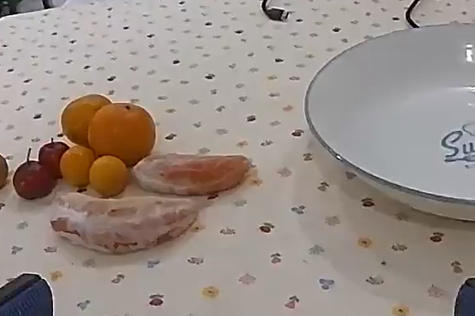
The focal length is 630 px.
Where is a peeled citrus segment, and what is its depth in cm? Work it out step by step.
Position in the image: (191, 176)
Edges: (132, 173), (245, 176)
Apparent size = sqrt((245 - 132)**2 + (176 - 173)**2) = 113 px
Physical size ~ 6.9 cm
Distance from the camera = focal length * physical size / apparent size = 630 * 6.9 / 113 = 38.5 cm
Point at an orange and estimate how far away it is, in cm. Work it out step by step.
Position in the image: (121, 131)
Edges: (91, 120), (154, 143)
Apparent size = sqrt((154 - 91)**2 + (143 - 120)**2) = 67 px
Physical size ~ 4.4 cm
Distance from the camera = focal length * physical size / apparent size = 630 * 4.4 / 67 = 41.4 cm
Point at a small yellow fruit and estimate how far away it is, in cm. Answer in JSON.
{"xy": [107, 172], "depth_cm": 37.4}
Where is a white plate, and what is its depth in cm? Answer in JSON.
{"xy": [464, 119], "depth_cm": 38.8}
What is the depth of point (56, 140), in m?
0.452
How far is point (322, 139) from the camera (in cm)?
32.7
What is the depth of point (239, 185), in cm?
36.9
